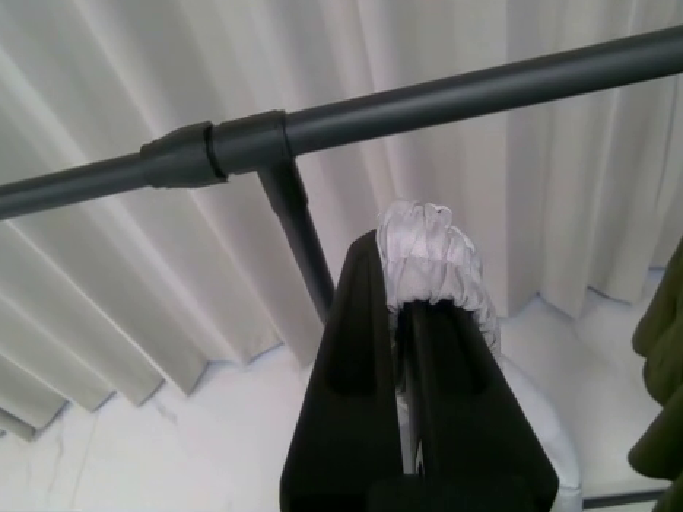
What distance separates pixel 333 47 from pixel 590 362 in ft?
3.421

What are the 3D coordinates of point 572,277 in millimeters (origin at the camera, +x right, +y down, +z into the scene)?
(619, 59, 1248)

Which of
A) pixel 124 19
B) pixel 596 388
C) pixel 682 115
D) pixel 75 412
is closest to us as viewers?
pixel 124 19

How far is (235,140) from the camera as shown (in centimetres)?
25.3

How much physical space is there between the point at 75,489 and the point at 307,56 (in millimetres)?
1322

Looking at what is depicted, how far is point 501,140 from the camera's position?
0.957 metres

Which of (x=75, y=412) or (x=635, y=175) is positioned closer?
(x=635, y=175)

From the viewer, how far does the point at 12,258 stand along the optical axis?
1049mm

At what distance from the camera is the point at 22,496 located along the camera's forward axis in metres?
1.338

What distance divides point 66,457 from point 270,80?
50.07 inches

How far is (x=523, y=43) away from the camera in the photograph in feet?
2.728

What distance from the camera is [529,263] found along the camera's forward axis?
1.253 metres

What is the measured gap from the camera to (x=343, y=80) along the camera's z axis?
0.878m

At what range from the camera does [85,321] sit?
4.013 feet

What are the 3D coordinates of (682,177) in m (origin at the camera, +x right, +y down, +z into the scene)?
(0.813, -0.188, 1.104)

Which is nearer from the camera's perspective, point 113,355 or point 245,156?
point 245,156

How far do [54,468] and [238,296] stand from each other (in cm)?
77.5

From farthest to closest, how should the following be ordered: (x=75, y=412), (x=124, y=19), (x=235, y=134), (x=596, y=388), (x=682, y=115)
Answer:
1. (x=75, y=412)
2. (x=596, y=388)
3. (x=682, y=115)
4. (x=124, y=19)
5. (x=235, y=134)

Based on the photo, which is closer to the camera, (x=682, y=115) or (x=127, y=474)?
(x=682, y=115)

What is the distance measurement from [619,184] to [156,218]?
1042mm

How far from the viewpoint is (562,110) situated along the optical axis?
3.069ft

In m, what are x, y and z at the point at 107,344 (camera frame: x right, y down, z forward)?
(-0.648, 0.247, 1.296)

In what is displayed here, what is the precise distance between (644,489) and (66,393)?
154.6 cm
